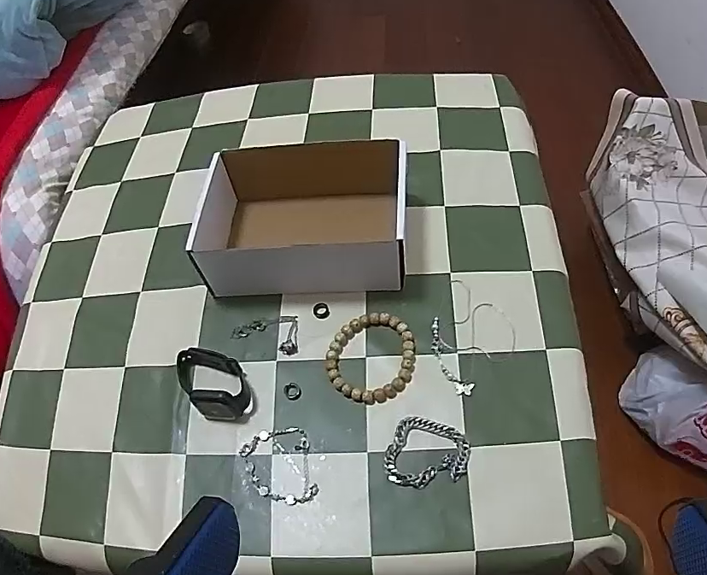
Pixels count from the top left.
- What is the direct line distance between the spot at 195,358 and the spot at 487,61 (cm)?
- 128.9 centimeters.
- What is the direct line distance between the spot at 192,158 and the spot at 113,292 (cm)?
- 18.7 centimeters.
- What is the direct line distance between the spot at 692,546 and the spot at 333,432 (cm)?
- 33.9 centimeters.
